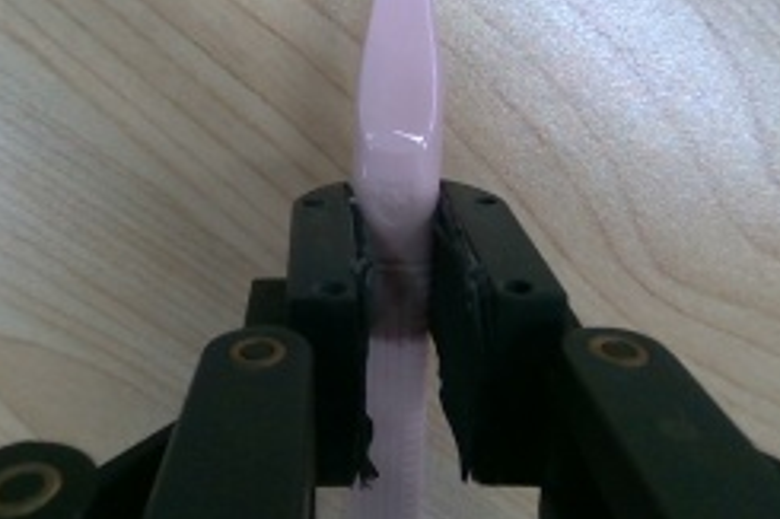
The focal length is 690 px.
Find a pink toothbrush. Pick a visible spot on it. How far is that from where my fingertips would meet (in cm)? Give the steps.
Where the fingertips would meet: pixel (387, 240), depth ≈ 11.2 cm
Pink toothbrush: pixel (396, 173), depth ≈ 9.2 cm
Ahead = object depth - fingertip depth = 9.2 - 11.2 = -2.0 cm
Right of the fingertips ≈ 0.0 cm
Down from the fingertips ≈ -1.0 cm
Total distance = √(ahead² + right² + down²) = √((-2.0)² + 0.0² + (-1.0)²) = 2.2 cm
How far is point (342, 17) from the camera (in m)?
0.12
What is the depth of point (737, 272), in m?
0.13
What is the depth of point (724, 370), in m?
0.13
